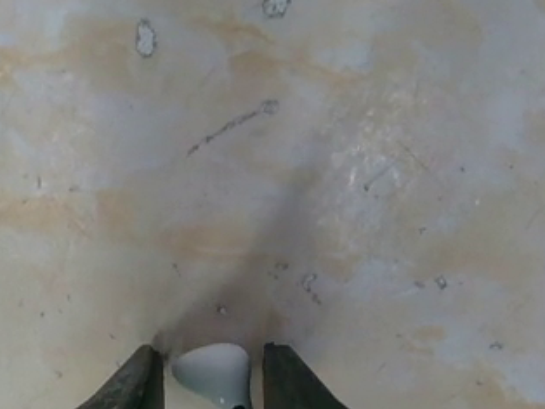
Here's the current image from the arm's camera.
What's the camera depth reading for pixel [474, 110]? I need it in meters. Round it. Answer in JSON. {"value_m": 0.13}
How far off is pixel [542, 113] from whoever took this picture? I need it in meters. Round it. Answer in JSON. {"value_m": 0.13}
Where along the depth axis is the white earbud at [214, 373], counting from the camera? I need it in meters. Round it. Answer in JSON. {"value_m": 0.15}
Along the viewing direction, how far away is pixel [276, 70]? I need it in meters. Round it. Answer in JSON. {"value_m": 0.13}
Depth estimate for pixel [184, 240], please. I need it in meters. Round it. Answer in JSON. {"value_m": 0.14}
